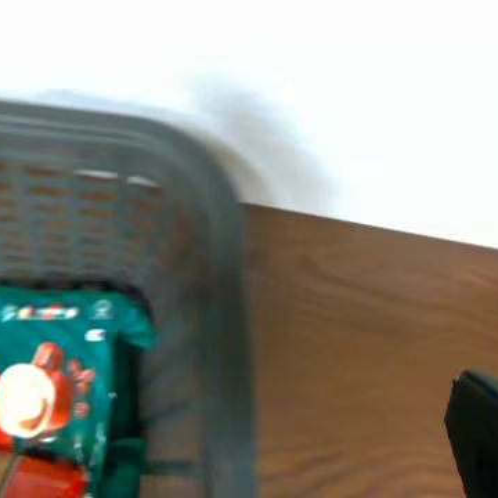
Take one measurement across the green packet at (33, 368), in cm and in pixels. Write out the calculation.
Physical span ≈ 12.8 cm
Opposite edges: (9, 448), (57, 292)
Apparent span = √((57 − 9)² + (448 − 292)²) = 163 px
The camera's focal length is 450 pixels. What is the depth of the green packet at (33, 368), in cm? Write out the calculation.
Depth = focal length × physical span / apparent span = 450 × 12.8 / 163 = 35.3 cm
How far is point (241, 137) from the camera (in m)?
0.505
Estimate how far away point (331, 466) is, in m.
0.490
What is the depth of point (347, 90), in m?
0.428
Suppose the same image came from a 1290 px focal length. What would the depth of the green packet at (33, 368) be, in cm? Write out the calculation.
Depth = focal length × physical span / apparent span = 1290 × 12.8 / 163 = 101.3 cm
